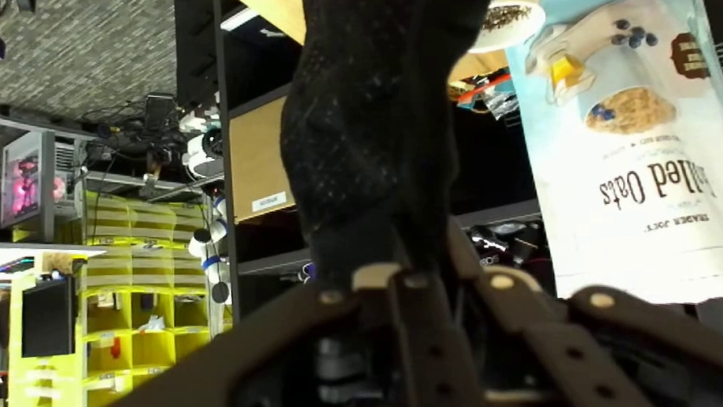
> Pixel [417, 63] or pixel [165, 90], farther from camera?
pixel [165, 90]
> How far into the scene is pixel [262, 127], counting from the camera?
1.48 m
> Need to know the nearer one: pixel [692, 55] or pixel [167, 280].
pixel [692, 55]
> Could you check which is nearer to the camera, pixel [129, 316] or pixel [269, 137]?
pixel [269, 137]
